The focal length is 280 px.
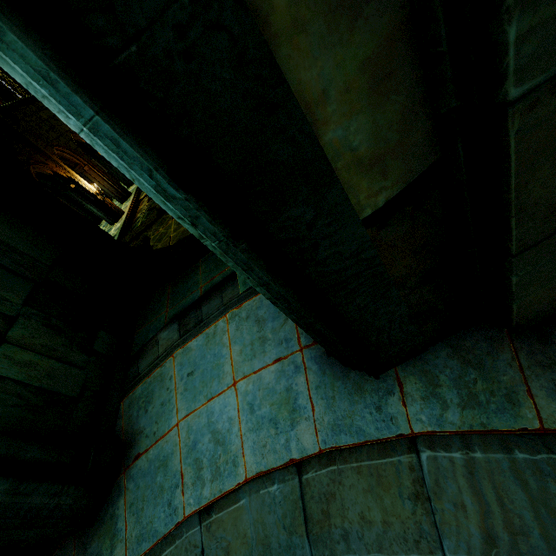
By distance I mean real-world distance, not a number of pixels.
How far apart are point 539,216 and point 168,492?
3685mm

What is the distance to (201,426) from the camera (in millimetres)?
3057

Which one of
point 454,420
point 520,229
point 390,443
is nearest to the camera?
point 520,229

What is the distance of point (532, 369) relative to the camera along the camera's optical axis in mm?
1804

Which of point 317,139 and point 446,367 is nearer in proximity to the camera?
point 317,139

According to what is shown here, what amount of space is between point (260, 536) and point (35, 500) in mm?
2329

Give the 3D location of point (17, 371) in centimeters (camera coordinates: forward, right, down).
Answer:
(344, -322, 116)

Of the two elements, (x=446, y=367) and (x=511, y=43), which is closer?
(x=511, y=43)

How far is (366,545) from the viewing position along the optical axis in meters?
1.78

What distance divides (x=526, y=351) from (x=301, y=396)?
174 cm

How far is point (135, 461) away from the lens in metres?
3.31

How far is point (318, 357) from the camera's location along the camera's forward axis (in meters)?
2.72

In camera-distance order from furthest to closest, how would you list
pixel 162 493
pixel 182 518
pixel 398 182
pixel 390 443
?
1. pixel 162 493
2. pixel 182 518
3. pixel 390 443
4. pixel 398 182

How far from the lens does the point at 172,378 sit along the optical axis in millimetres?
3791

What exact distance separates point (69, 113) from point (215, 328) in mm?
3240

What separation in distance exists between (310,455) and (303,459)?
68 mm

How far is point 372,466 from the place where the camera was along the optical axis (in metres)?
1.99

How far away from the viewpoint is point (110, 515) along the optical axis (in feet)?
10.0

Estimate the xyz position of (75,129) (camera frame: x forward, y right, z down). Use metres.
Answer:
(0.97, -0.71, -0.52)

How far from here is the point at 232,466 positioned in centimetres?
259

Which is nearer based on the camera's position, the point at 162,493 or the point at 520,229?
the point at 520,229

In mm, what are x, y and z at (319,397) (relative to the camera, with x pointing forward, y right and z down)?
(2492, 370, 1071)

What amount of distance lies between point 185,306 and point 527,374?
14.1 feet
